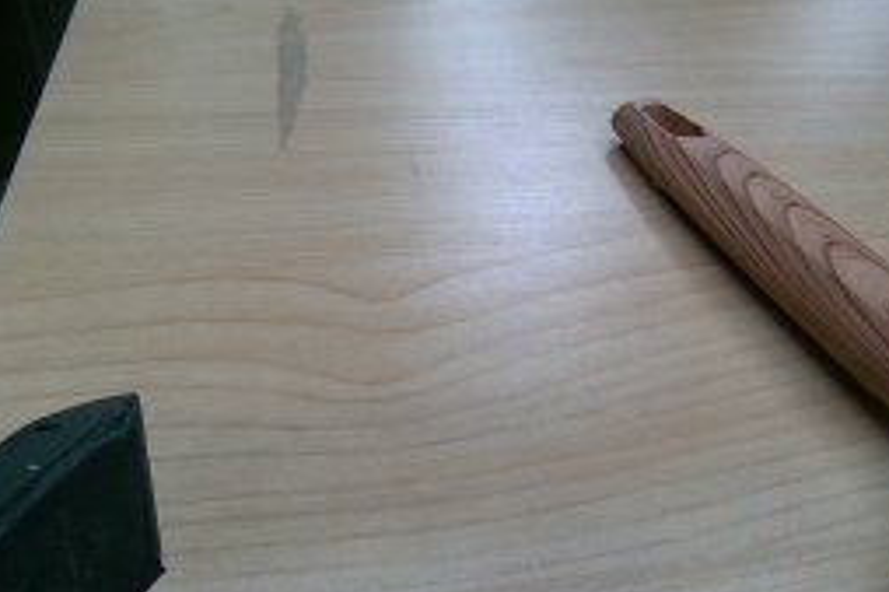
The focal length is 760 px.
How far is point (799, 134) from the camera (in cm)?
21.9
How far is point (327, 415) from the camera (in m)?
0.149
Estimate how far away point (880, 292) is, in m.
0.146
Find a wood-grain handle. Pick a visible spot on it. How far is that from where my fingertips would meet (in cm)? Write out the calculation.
Where the fingertips would meet: at (519, 423), depth ≈ 11.2 cm
Wood-grain handle: at (887, 331), depth ≈ 14.1 cm
Forward = object depth - fingertip depth = 14.1 - 11.2 = 2.9 cm
Right of the fingertips ≈ 7.1 cm
Down from the fingertips ≈ -1.7 cm
Distance = √(forward² + right² + down²) = √(2.9² + 7.1² + (-1.7)²) = 7.9 cm
